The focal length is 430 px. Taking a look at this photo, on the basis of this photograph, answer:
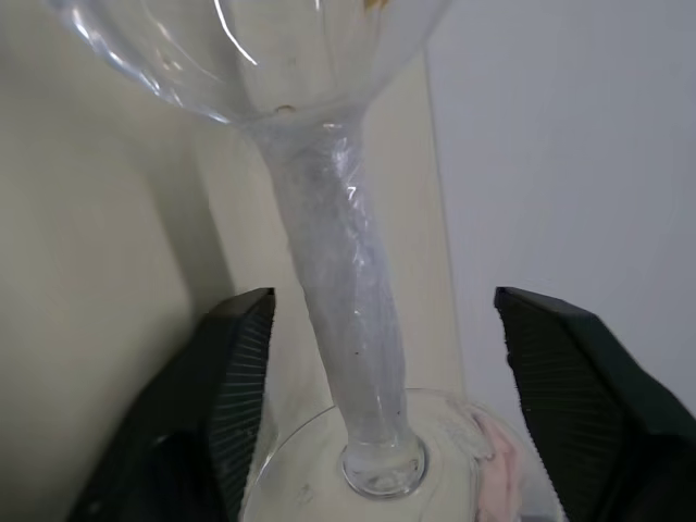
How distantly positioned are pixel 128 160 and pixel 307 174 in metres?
0.034

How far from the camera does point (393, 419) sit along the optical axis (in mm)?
104

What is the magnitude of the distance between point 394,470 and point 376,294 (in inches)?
2.22

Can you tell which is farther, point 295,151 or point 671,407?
point 295,151

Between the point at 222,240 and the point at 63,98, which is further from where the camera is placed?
the point at 222,240

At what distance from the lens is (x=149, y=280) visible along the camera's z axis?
83 mm

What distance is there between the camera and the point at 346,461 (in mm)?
121

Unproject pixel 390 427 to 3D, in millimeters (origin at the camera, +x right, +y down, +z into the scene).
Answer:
(12, 41, 107)

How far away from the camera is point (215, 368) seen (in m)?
0.068

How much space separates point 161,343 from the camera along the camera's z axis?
0.260ft

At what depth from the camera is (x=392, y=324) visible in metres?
0.100

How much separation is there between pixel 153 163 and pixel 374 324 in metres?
0.056

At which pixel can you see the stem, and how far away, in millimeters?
(332, 283), 93 millimeters

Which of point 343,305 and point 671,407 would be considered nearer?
point 671,407

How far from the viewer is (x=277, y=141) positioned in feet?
0.296

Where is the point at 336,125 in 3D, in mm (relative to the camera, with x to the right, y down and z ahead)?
(-1, -30, 92)

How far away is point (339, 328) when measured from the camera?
98 millimetres
